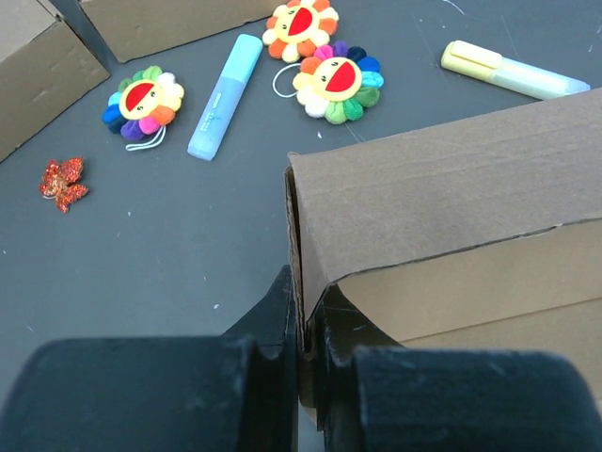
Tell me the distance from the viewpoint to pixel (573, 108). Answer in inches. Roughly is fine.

5 in.

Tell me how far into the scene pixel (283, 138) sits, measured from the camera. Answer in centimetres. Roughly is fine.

31 cm.

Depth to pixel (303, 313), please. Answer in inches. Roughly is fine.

4 in.

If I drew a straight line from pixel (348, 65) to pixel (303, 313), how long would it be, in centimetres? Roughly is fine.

26 cm.

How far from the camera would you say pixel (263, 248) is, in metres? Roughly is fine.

0.28 m.

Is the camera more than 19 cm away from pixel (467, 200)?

No.

